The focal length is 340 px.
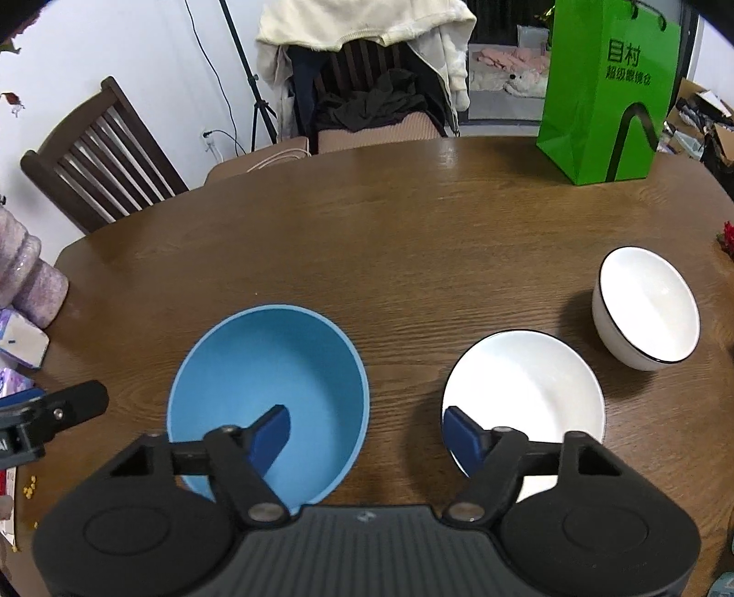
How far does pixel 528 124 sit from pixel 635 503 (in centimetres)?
232.1

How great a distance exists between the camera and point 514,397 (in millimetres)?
240

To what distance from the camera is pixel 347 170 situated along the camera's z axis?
0.42 m

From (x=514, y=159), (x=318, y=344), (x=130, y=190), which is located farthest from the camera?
(x=130, y=190)

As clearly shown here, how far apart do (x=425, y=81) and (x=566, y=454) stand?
3.913 feet

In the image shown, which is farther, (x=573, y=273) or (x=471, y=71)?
(x=471, y=71)

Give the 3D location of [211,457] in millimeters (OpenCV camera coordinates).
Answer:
(-40, 32, 76)

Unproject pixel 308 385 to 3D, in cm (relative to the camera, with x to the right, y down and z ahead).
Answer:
(-5.0, 4.4, 27.1)

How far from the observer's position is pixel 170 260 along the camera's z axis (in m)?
0.40

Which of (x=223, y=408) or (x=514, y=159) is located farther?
(x=514, y=159)

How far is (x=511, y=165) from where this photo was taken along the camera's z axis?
0.39 m

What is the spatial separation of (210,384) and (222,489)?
0.20 metres

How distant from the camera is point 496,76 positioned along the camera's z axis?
199.2 cm

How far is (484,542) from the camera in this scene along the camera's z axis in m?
0.05

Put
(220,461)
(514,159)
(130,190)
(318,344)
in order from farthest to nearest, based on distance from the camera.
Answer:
(130,190) > (514,159) > (318,344) > (220,461)

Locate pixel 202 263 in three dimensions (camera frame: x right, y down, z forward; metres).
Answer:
(-0.206, -0.084, 0.379)

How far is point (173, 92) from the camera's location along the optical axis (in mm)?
899

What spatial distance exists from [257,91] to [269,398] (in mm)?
1469

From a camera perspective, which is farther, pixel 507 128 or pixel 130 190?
pixel 507 128

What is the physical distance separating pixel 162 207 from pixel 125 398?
0.33 metres

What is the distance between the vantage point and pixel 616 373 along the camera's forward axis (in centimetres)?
24.8

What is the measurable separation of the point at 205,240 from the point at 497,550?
0.45 meters

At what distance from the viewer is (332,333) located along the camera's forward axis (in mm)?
228
